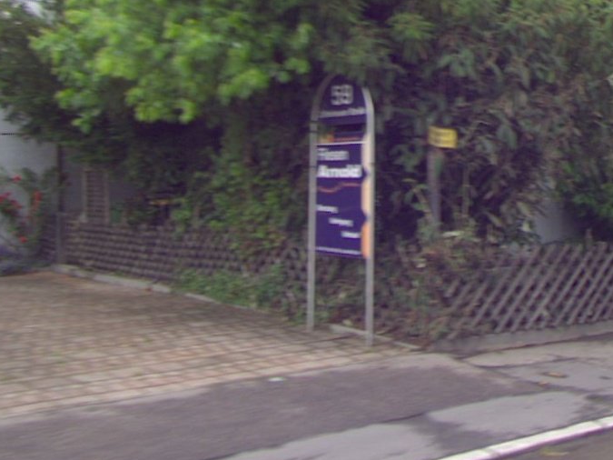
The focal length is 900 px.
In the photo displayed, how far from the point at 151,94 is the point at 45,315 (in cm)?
251

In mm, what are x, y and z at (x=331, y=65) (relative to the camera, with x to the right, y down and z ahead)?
(239, -1398, 7941)

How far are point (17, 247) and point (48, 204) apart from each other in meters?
0.92

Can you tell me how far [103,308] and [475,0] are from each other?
547 centimetres

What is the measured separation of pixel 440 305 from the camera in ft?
25.3

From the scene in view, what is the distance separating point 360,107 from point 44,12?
8188 millimetres

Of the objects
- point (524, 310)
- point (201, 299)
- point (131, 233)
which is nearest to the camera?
point (524, 310)

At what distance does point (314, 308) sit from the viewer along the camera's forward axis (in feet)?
30.3

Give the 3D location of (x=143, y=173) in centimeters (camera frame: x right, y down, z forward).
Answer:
(-214, -74, 1235)

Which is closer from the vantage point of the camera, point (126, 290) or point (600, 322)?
point (600, 322)

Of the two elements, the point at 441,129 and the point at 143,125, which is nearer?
the point at 441,129

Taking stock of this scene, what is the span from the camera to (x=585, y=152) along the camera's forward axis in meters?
9.76

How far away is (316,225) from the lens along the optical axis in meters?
8.61

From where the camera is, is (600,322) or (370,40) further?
(600,322)

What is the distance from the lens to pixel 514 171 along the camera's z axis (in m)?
8.41

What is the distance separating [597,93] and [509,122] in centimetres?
189

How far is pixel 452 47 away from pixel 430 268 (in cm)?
187

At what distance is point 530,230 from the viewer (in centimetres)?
994

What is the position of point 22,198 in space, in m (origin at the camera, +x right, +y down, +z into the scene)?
(-4.77, -0.53, 16.04)

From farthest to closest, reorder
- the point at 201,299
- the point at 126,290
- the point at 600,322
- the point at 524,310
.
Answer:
the point at 126,290 → the point at 201,299 → the point at 600,322 → the point at 524,310

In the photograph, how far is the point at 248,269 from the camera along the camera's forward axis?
10512 millimetres

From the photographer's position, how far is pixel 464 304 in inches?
325

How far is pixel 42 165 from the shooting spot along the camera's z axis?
16173 mm
